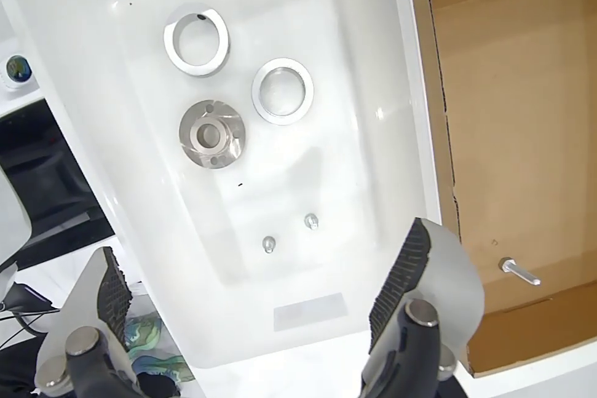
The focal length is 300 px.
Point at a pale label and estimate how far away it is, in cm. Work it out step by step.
Position in the image: (309, 310)
Edge pixels: (273, 320), (344, 303)
Apparent size = sqrt((344 - 273)^2 + (320 - 303)^2) = 73 px
True size ≈ 6.0 cm
Distance from the camera = focal length * true size / apparent size = 300 * 6.0 / 73 = 24.7 cm
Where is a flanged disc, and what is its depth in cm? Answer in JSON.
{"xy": [212, 134], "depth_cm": 23.9}
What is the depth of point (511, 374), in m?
0.343
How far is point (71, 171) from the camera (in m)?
0.653
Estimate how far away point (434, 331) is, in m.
0.077
